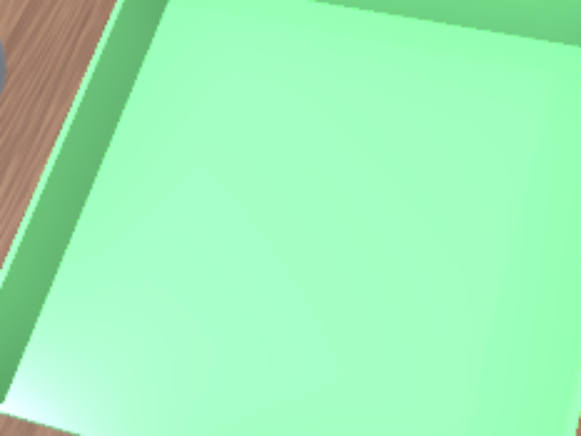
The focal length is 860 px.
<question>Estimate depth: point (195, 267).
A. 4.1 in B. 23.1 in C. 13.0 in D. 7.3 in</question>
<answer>C</answer>
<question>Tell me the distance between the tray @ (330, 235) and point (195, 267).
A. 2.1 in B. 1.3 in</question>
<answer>A</answer>
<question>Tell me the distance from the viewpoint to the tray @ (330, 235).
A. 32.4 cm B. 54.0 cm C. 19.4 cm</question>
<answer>A</answer>
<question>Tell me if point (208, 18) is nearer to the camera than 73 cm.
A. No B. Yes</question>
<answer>B</answer>
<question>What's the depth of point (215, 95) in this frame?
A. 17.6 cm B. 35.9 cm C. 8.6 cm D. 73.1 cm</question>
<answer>B</answer>
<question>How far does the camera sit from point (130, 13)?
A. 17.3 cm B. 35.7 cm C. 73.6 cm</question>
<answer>B</answer>
